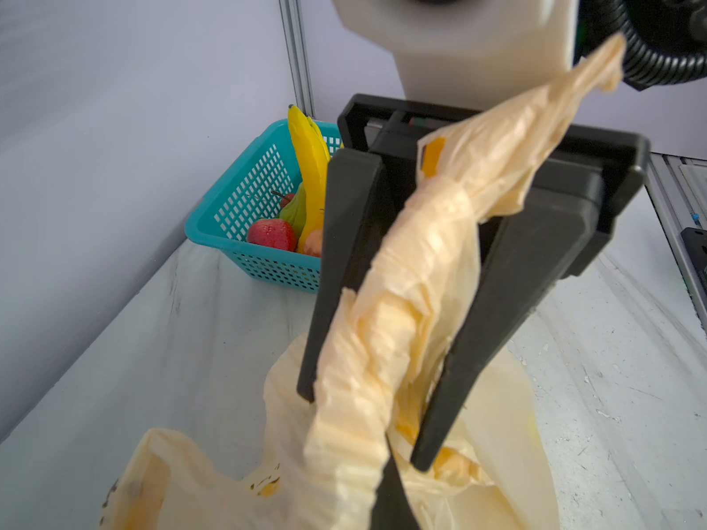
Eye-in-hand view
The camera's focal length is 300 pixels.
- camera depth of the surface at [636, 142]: 7.8 centimeters.
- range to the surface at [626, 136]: 8.0 centimeters.
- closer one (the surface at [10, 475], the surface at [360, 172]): The surface at [360, 172].
